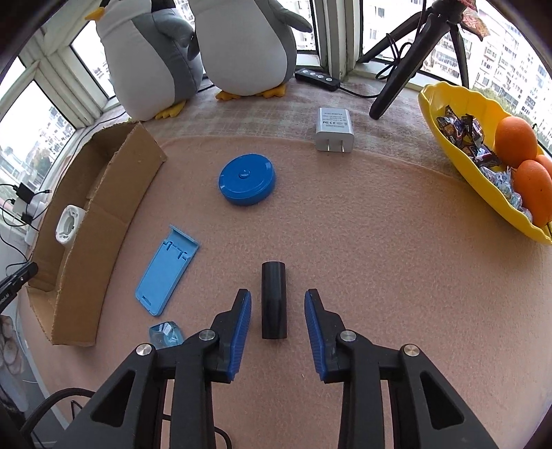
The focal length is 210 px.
- the black cylinder near column 273, row 300 distance from the blue phone stand near column 167, row 269: 98 millimetres
- direct distance the white charger near column 333, row 130–the power strip near column 315, row 77: 143 millimetres
- the blue round disc breadth: 49 millimetres
- the black cylinder width: 17 millimetres
- longest extent of the black cylinder: 51 millimetres
